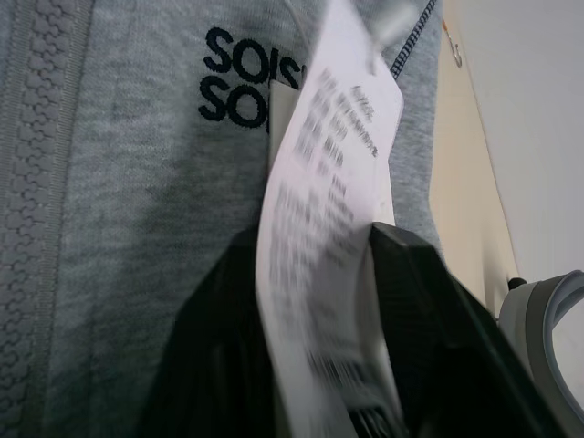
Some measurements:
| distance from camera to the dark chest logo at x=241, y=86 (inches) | 3.9 |
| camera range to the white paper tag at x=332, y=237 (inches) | 3.6 |
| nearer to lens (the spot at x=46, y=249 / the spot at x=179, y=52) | spot at x=46, y=249 |
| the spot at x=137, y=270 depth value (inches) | 3.0 |
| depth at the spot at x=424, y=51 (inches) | 6.3 |
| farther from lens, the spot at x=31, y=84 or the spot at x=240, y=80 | spot at x=240, y=80 |
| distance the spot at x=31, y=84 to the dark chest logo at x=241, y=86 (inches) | 1.9 |
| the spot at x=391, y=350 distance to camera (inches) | 2.9 |
